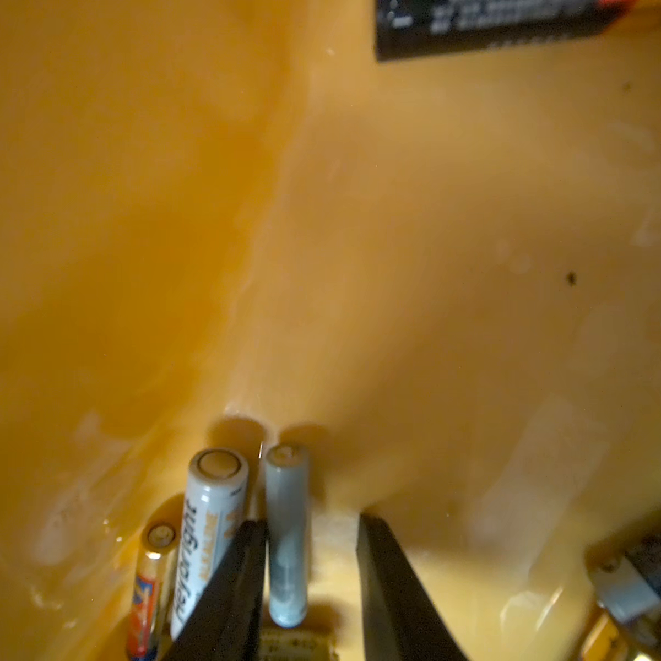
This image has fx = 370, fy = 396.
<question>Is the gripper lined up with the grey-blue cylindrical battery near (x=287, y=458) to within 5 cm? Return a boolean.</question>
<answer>true</answer>
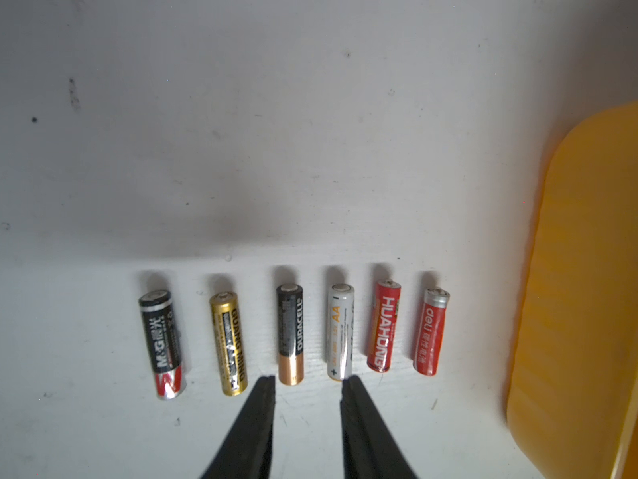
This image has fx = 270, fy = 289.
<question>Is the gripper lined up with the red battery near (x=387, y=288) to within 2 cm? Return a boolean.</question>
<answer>false</answer>
